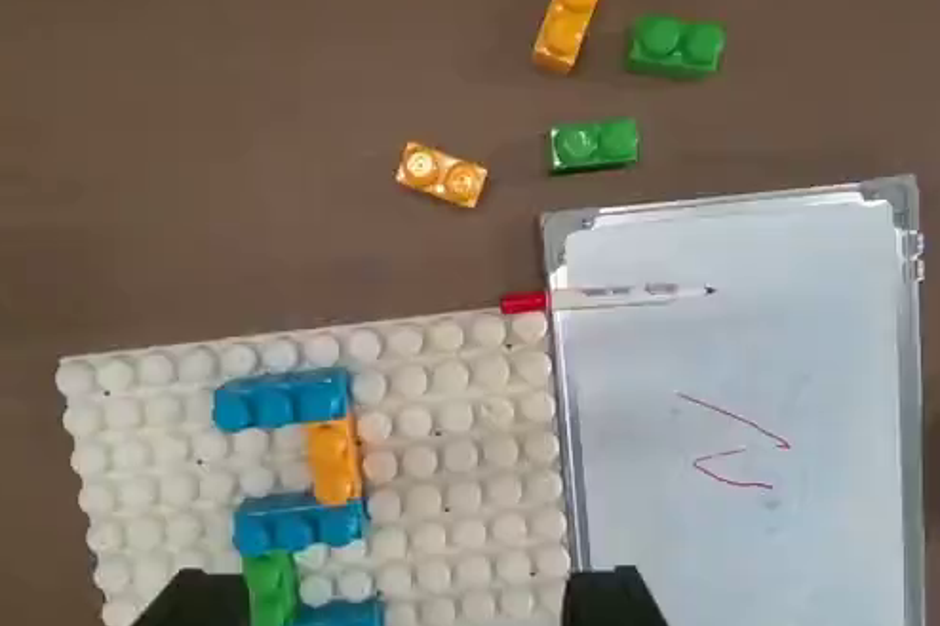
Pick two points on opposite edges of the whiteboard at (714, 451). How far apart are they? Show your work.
True size ≈ 27.5 cm
Endpoints: (570, 460), (905, 440)
Size in the image = √((905 - 570)² + (460 - 440)²) = 336 px
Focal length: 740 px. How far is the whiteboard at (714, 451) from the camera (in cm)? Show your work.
Distance from the camera = focal length · true size / size in the image = 740 · 27.5 / 336 = 60.6 cm
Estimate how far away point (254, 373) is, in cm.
56.1
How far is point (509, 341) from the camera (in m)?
0.563
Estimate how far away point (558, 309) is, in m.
0.564
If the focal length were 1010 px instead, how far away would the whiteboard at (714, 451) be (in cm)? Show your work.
Distance from the camera = focal length · true size / size in the image = 1010 · 27.5 / 336 = 82.7 cm
